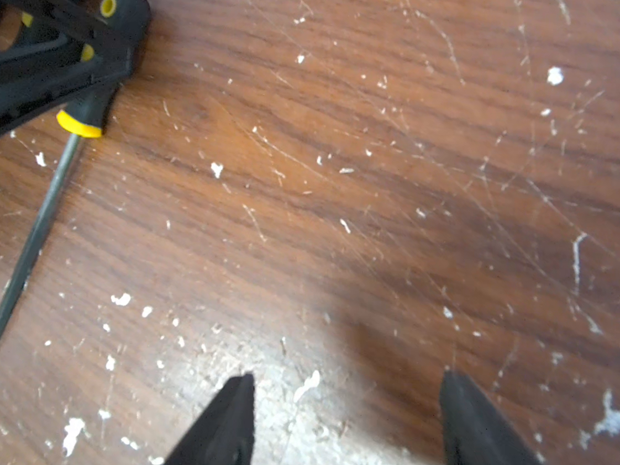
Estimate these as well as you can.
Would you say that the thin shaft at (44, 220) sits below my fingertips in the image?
no
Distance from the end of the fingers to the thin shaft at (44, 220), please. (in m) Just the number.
0.165
